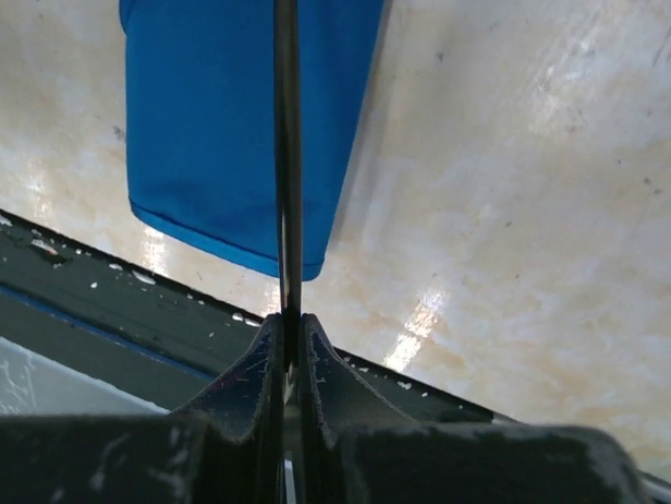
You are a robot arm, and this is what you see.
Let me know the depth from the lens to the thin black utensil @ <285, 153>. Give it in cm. It's roughly 13.0 cm from the lens.
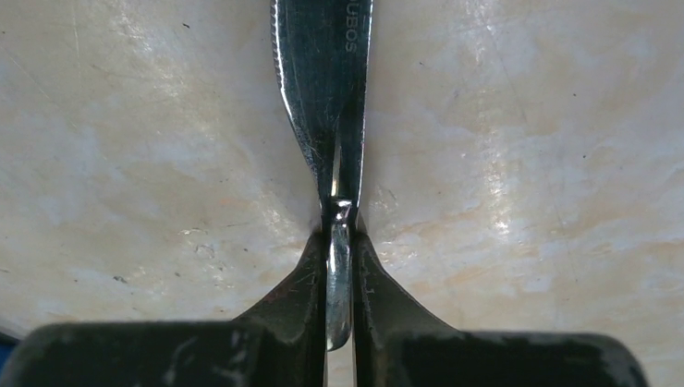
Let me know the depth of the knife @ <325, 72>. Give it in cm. It's roughly 9.5 cm from the lens.
